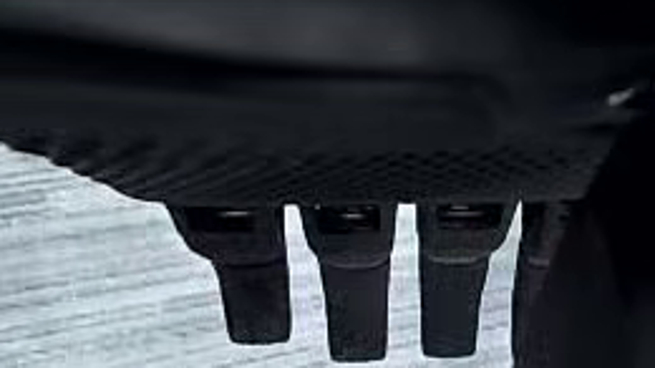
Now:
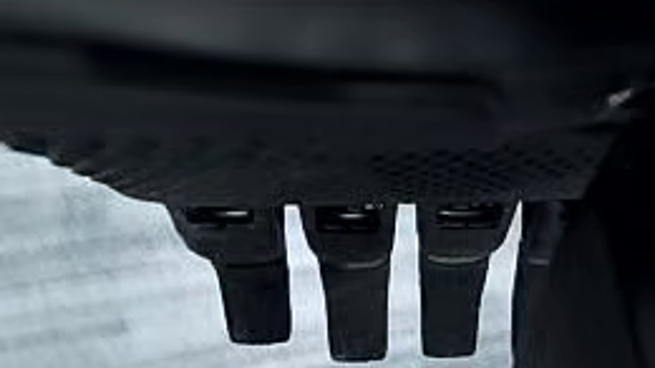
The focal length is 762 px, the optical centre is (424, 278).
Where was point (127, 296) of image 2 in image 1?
hidden
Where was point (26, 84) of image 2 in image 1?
on the gripper
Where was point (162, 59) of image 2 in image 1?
on the gripper
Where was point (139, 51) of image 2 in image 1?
on the gripper
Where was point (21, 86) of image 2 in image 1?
on the gripper
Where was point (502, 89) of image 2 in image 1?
on the gripper
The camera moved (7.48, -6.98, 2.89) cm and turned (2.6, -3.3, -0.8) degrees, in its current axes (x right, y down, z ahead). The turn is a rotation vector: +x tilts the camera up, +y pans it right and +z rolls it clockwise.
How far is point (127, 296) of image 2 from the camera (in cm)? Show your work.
Match in image 1: hidden, so can't triangulate
Estimated depth ≈ 59.2 cm
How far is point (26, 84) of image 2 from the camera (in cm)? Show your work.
Match in image 1: it moves with the camera, so can't triangulate
Estimated depth ≈ 5.9 cm
